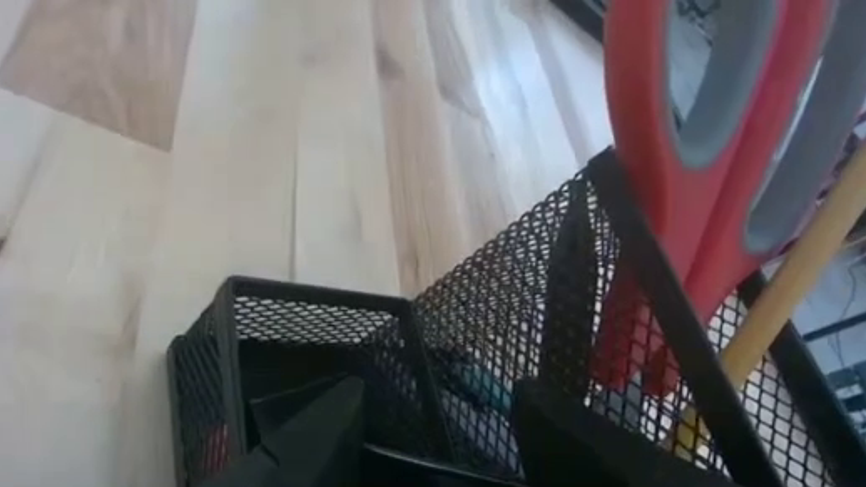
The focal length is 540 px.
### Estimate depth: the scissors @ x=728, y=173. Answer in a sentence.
I'd estimate 0.112m.

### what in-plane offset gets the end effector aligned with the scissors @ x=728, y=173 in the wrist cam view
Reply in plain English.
0.060m to the right and 0.042m up in the end effector's frame.

